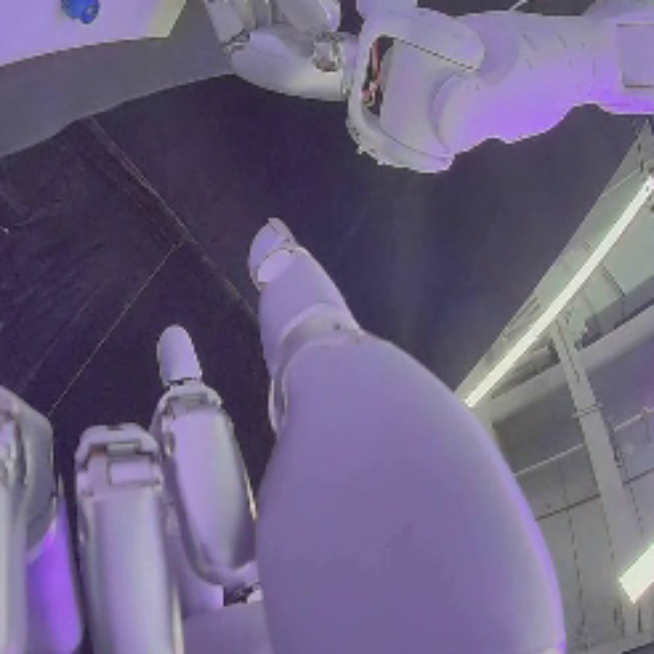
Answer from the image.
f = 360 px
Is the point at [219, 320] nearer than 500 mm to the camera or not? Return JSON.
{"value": false}

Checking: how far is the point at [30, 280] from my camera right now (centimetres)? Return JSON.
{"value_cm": 52.2}

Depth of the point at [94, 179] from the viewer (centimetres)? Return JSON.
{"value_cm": 69.5}

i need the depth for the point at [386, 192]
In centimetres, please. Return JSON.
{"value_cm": 96.4}

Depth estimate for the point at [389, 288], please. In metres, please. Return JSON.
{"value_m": 1.055}

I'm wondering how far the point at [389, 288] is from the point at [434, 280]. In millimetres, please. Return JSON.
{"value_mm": 147}

